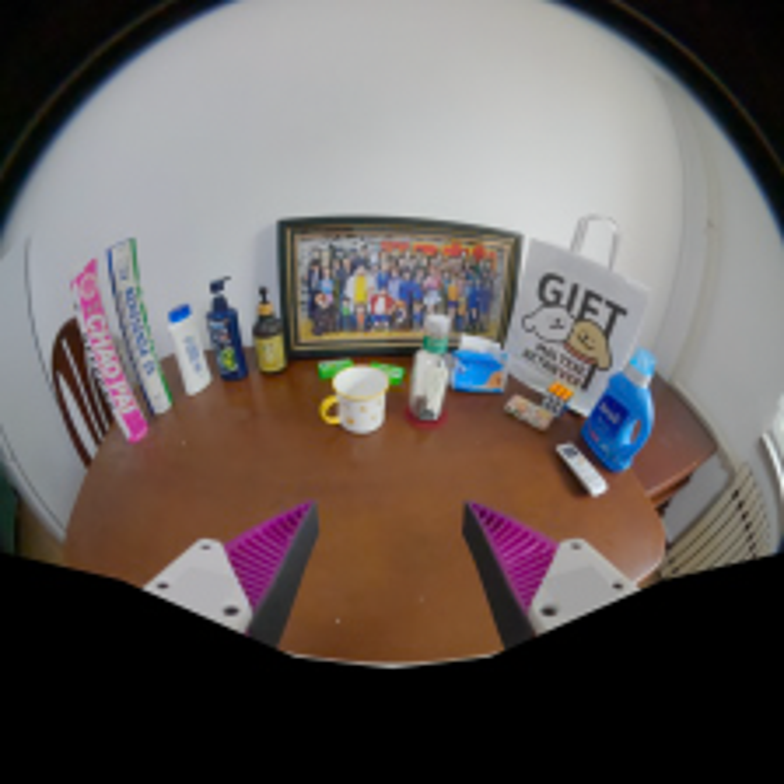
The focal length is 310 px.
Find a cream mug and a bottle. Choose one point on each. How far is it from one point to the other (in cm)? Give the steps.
Cream mug: at (355, 414), depth ≈ 51.4 cm
Bottle: at (607, 428), depth ≈ 49.3 cm
Offset in the image plane ≈ 48.9 cm
Depth offset = 51.4 - 49.3 = 2.1 cm
Distance = sqrt(offset in the image plane^2 + depth offset^2) = sqrt(48.9^2 + 2.1^2) = 48.9 cm
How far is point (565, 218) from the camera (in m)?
0.689
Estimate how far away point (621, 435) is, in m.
0.466
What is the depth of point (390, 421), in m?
0.579
